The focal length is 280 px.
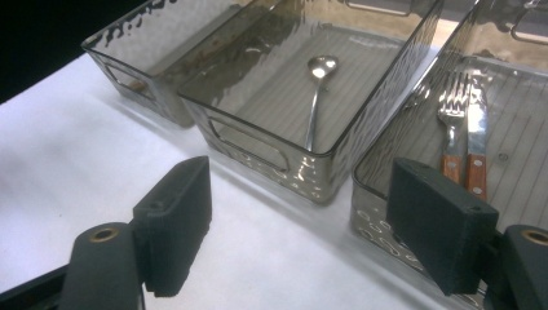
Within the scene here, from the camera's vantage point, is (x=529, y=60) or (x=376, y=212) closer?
(x=376, y=212)

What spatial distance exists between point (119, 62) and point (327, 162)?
0.247 metres

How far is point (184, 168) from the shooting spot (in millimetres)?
86

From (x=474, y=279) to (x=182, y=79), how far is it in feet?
0.930

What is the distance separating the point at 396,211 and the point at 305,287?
141mm

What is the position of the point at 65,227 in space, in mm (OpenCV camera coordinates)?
(-206, 72, 275)

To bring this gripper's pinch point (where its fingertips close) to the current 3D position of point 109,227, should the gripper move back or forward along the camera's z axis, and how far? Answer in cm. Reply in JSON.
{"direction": "back", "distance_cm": 4.7}

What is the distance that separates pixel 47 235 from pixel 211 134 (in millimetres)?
190

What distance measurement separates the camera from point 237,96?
0.322 m

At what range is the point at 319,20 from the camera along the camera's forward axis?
15.80 inches

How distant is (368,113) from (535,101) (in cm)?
18.5

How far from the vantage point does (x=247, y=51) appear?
0.307 metres

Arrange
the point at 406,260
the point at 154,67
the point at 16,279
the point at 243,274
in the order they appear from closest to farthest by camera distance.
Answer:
the point at 406,260 → the point at 243,274 → the point at 16,279 → the point at 154,67

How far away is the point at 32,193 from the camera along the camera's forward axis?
30.9 cm

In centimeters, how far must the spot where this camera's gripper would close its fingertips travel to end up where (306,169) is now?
9.4

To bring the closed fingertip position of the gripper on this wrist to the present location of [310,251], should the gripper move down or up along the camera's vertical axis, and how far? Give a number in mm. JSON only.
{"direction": "down", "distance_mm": 70}

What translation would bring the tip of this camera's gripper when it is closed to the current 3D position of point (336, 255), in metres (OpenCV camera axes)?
(0.040, 0.071, 0.104)

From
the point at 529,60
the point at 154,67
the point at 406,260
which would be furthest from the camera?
the point at 154,67

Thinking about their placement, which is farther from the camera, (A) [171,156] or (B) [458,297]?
(A) [171,156]

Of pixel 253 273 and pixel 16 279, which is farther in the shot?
pixel 16 279

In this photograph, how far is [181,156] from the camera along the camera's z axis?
304 millimetres

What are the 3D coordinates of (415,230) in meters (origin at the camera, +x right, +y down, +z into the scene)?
(0.042, 0.022, 0.083)

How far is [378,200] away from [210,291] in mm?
146

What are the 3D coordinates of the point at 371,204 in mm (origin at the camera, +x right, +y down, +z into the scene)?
(60, 31, 172)

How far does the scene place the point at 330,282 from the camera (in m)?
0.207

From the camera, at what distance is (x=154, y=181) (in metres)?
0.291

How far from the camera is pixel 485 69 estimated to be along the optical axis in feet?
0.999
